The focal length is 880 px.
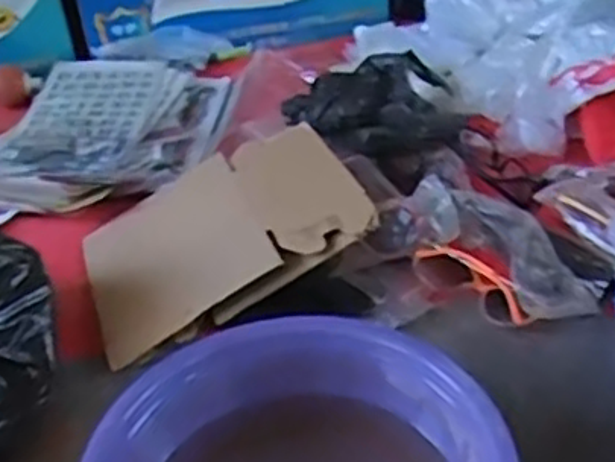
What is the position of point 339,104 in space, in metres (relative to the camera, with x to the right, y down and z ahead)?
(0.038, -0.150, 1.035)

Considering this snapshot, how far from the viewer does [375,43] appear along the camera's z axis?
3.989ft

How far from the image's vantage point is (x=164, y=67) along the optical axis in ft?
4.093

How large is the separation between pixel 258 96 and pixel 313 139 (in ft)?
0.836

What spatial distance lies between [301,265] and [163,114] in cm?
44.0

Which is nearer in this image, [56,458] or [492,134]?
[56,458]

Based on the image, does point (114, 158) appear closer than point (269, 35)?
Yes

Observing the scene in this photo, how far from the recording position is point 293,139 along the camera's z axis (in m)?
0.975

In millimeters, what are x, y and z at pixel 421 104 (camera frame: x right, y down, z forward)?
(136, -151, 1048)

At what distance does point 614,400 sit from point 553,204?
0.725ft

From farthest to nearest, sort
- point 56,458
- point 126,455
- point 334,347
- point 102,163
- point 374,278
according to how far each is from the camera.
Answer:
point 102,163 > point 374,278 > point 56,458 > point 334,347 > point 126,455

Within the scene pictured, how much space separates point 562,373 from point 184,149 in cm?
56.1

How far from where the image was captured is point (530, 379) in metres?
0.756

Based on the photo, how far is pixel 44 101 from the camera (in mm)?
1195

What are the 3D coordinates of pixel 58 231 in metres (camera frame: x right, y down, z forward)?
(-0.286, 0.001, 1.000)

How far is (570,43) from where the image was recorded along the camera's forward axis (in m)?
1.083

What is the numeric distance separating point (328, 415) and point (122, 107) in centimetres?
62.0

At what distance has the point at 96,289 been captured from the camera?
90.9 centimetres

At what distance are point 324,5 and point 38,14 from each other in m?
0.414

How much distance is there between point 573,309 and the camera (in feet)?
2.641

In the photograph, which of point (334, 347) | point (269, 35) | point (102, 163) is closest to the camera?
point (334, 347)

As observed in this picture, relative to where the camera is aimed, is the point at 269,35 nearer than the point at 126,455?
No

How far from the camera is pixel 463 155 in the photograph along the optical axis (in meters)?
0.974
